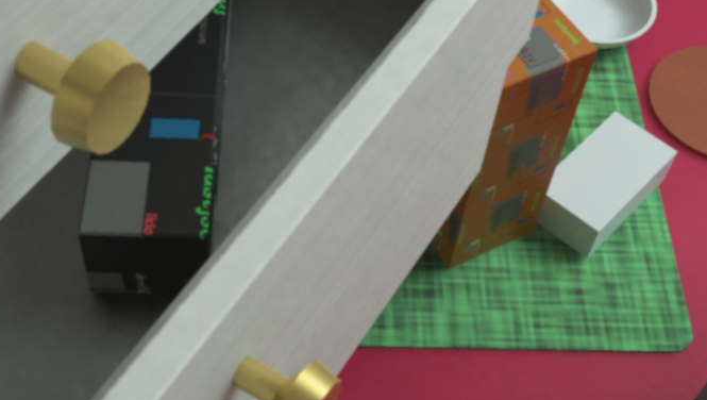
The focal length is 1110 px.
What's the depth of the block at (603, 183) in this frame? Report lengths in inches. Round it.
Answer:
26
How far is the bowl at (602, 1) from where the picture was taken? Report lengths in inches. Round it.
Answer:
31
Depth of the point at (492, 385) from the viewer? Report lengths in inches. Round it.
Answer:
24
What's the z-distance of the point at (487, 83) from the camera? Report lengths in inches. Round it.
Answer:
18
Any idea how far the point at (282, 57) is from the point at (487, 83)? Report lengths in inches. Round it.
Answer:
3
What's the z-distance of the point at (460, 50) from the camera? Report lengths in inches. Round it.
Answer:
15
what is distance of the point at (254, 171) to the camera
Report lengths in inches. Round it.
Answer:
17
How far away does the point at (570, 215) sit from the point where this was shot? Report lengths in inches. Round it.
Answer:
26
